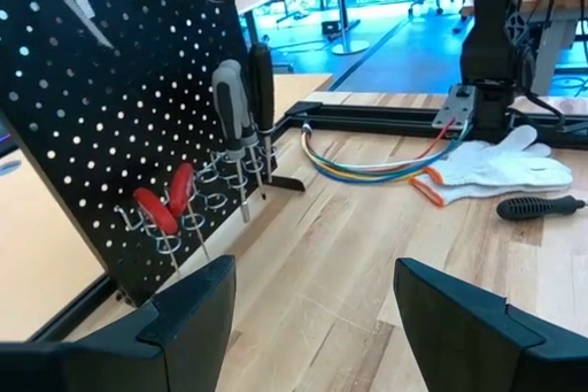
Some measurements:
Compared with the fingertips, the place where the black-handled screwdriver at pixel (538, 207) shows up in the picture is higher.
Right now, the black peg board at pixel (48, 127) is 11.7 inches from the gripper tips.
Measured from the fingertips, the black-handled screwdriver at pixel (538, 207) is 16.9 inches away.
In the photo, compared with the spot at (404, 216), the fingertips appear lower.
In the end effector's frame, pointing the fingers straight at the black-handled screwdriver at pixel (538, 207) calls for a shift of 11.2 inches right and 3.5 inches down.
